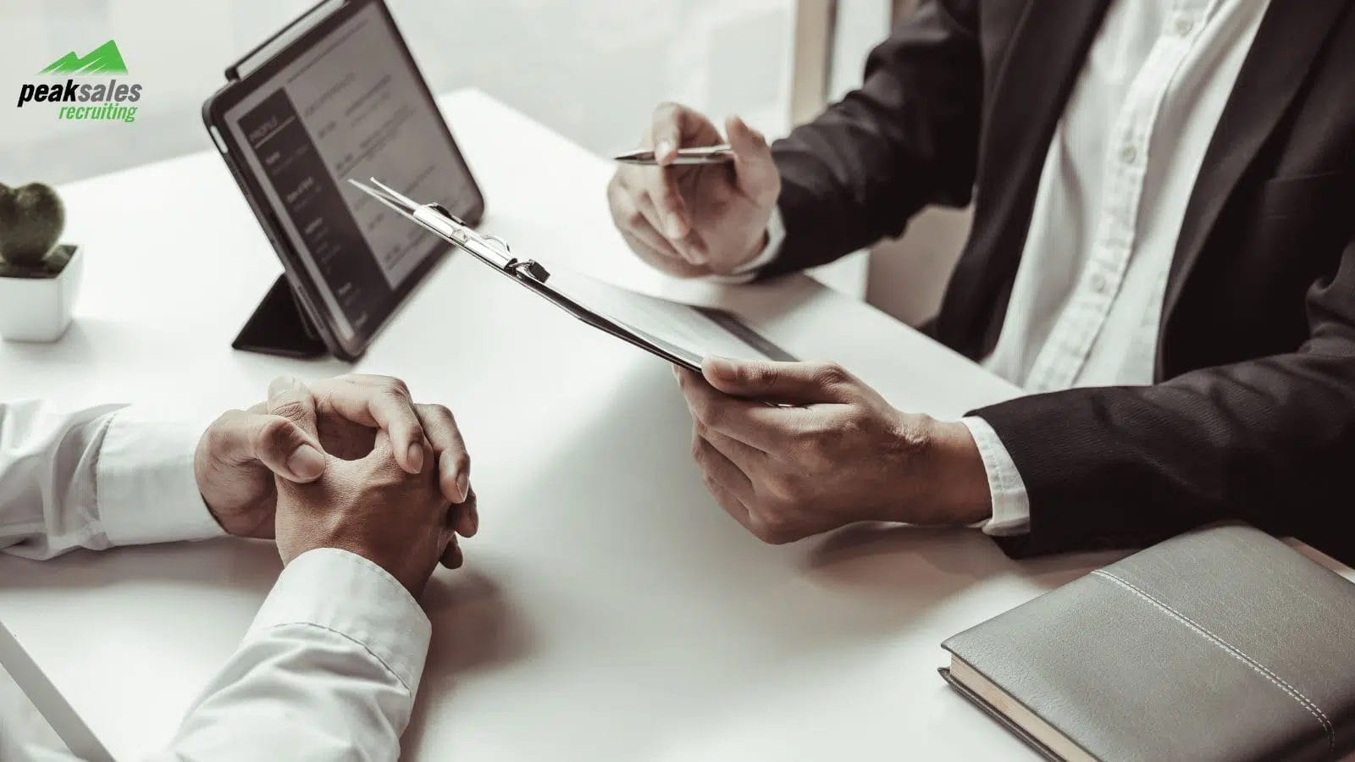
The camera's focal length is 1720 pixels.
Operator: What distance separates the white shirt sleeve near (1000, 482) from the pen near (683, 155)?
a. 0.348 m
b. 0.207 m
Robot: a
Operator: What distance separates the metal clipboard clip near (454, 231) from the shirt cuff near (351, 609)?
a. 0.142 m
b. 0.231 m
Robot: b
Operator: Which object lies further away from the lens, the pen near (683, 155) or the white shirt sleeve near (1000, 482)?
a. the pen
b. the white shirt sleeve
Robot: a
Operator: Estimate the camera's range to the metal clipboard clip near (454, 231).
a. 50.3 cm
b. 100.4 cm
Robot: b
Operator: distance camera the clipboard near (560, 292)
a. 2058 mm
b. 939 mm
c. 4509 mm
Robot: b
